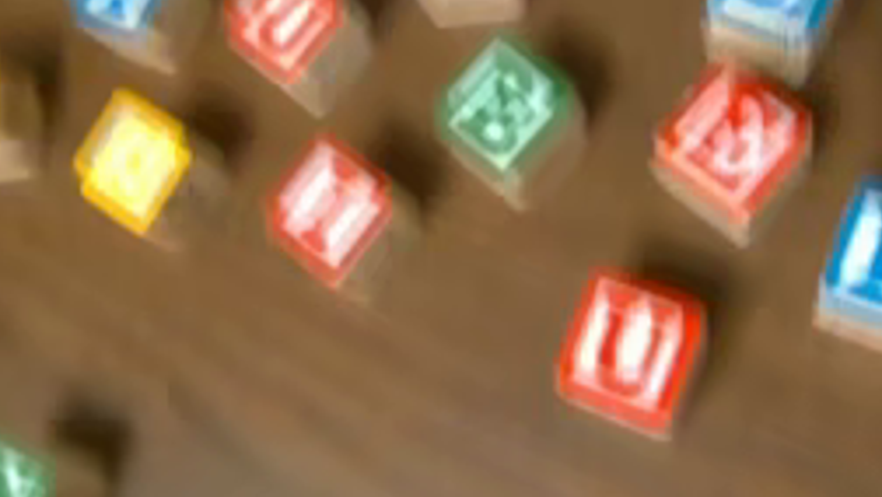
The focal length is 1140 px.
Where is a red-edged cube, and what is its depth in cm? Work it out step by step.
Pixel: (638, 330)
Endpoints: (606, 419), (657, 288)
Size in the image = √((657 - 606)² + (419 - 288)²) = 141 px
Physical size ≈ 3.6 cm
Distance = focal length × physical size / size in the image = 1140 × 3.6 / 141 = 29.1 cm
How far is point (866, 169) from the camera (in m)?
0.317
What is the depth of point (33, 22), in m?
0.429
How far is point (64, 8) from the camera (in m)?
0.426
